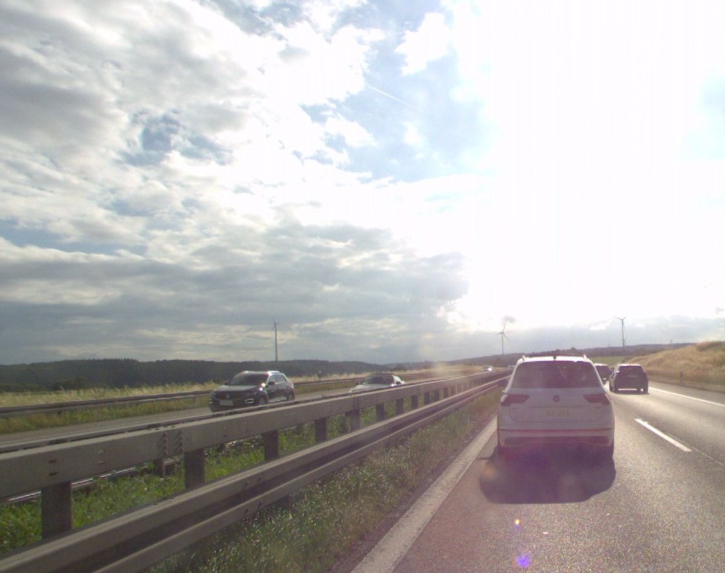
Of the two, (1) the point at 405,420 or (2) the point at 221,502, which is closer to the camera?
(2) the point at 221,502

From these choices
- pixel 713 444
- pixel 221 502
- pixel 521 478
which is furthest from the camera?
pixel 713 444

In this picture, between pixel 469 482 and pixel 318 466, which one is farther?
pixel 469 482

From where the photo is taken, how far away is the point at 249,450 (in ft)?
30.4

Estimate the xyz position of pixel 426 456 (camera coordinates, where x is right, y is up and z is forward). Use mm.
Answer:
(976, -2495, 9264)

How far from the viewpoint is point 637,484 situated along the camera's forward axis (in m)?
6.86

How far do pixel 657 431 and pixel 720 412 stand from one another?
5916 mm

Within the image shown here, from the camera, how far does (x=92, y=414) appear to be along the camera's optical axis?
82.4ft

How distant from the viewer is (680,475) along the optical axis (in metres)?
7.20

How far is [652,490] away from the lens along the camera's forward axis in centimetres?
643

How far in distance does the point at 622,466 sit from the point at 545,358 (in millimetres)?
1963

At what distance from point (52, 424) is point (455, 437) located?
15.9 m

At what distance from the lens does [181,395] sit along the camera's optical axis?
101ft

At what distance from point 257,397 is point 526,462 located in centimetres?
1817

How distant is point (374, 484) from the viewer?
6.90 meters

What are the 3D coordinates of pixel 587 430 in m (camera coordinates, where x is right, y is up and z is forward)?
(3.25, -2.03, 8.44)

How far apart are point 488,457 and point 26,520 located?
6.47 m

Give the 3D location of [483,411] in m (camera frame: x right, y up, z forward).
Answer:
(3.41, -3.44, 17.16)

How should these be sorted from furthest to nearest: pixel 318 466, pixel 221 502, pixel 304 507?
pixel 318 466 > pixel 304 507 > pixel 221 502

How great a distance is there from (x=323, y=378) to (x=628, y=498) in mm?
44537

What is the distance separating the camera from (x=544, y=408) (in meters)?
8.52

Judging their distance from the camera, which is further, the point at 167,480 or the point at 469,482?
the point at 469,482

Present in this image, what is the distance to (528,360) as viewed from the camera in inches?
358
